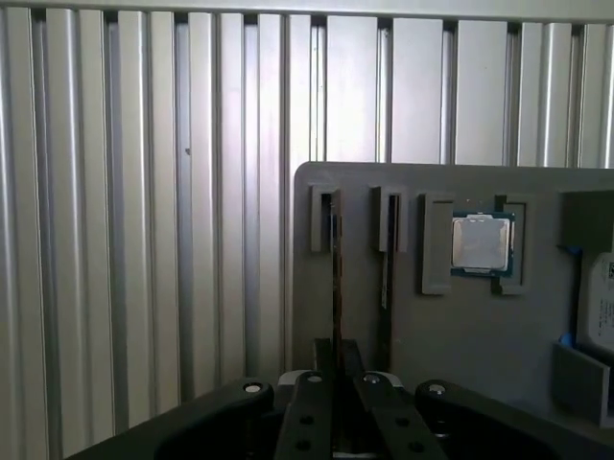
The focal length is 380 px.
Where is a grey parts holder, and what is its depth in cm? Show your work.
Pixel: (483, 334)
Edge pixels: (293, 251), (572, 294)
Size in the image = √((572 - 293)² + (294 - 251)²) = 282 px
Actual size ≈ 17.0 cm
Distance = focal length · actual size / size in the image = 380 · 17.0 / 282 = 22.9 cm
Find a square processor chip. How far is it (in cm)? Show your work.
Pixel: (483, 237)
Edge pixels: (481, 275), (483, 213)
Size in the image = √((483 - 481)² + (275 - 213)²) = 62 px
Actual size ≈ 3.6 cm
Distance = focal length · actual size / size in the image = 380 · 3.6 / 62 = 22.1 cm
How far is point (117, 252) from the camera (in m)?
0.221
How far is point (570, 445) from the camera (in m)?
0.079
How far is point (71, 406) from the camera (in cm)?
22.4
